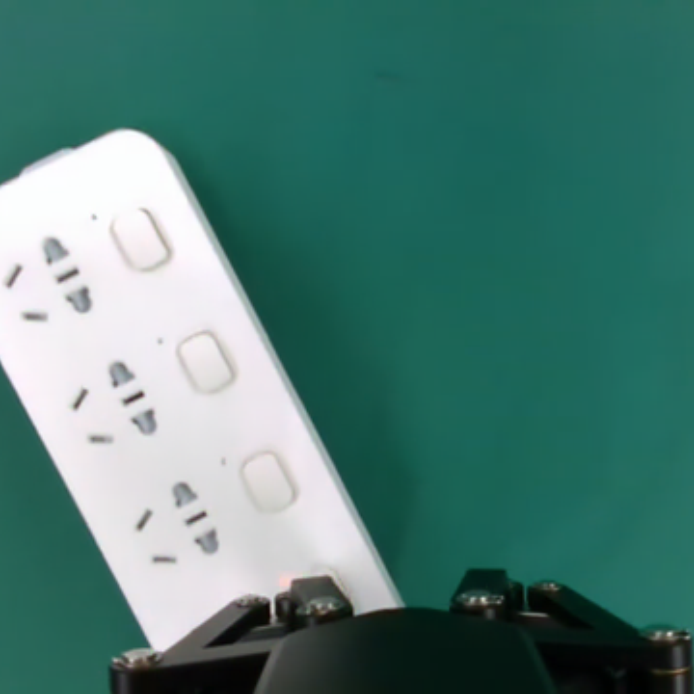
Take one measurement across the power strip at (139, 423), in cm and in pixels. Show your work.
Real size ~ 7.6 cm
Edges: (56, 467), (275, 354)
Size in pixels = sqrt((275 - 56)**2 + (467 - 354)**2) = 246 px
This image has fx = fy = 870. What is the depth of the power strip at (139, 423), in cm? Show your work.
Depth = focal length * real size / size in pixels = 870 * 7.6 / 246 = 26.9 cm
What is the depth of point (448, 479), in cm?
30.5
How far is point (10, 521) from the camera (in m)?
0.296
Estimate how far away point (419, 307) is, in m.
0.302
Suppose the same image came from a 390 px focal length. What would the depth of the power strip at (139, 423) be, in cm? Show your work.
Depth = focal length * real size / size in pixels = 390 * 7.6 / 246 = 12.0 cm
